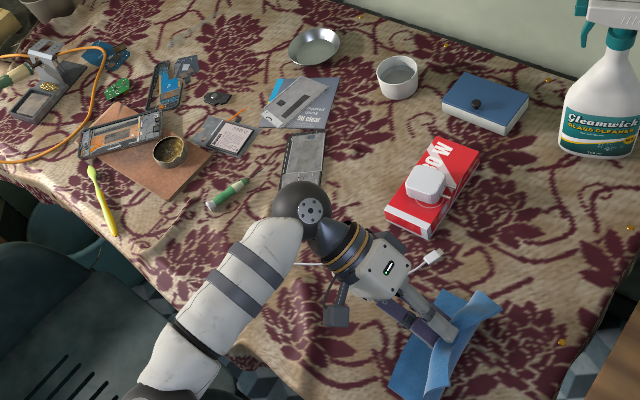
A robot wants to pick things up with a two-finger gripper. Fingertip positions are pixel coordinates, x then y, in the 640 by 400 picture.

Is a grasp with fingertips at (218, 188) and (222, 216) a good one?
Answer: Yes

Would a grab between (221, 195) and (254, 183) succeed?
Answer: No

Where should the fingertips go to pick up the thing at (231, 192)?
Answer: [[226, 182], [249, 197]]

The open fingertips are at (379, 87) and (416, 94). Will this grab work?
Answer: Yes

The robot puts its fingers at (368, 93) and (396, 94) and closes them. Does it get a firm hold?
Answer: No

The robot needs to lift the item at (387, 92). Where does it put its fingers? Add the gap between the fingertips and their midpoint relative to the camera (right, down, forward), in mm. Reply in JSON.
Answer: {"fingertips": [[376, 96], [425, 86]], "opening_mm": 87, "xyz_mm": [143, -192, 1048]}

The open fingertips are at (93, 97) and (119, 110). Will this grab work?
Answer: No

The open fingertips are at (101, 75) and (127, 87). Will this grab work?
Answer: No

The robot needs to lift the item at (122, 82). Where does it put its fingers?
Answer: [[101, 104], [136, 79]]

